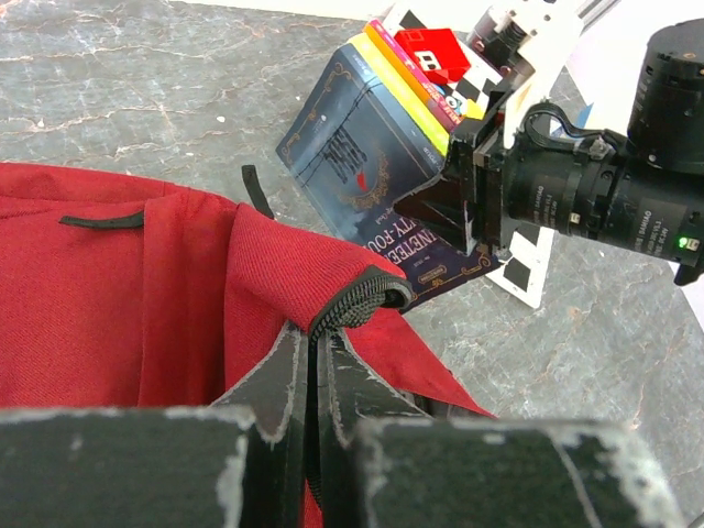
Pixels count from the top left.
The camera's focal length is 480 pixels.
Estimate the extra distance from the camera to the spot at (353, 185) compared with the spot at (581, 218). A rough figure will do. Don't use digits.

Sixteen centimetres.

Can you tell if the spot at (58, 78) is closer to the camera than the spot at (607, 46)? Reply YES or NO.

YES.

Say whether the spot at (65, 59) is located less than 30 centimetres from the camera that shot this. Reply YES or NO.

NO.

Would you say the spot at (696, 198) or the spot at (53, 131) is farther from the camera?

The spot at (53, 131).

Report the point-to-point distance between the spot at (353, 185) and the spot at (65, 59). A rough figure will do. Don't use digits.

Twenty-eight centimetres.

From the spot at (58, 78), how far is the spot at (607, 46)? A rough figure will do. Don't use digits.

Eighty-two centimetres.

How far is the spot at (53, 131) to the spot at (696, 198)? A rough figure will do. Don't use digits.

Forty-five centimetres.

